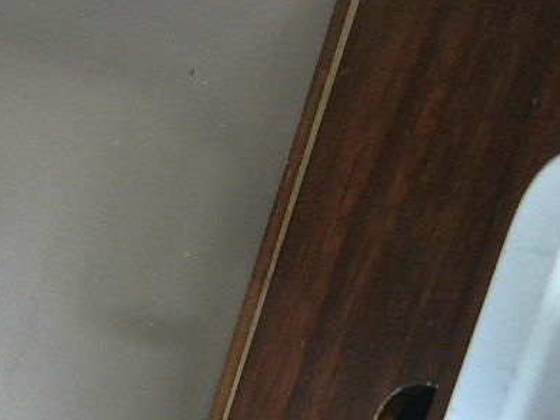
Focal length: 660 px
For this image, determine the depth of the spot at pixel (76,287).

It's 24.6 cm away.

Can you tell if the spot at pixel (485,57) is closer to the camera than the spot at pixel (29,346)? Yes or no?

yes

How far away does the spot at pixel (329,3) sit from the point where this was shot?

Approximately 28.2 cm.

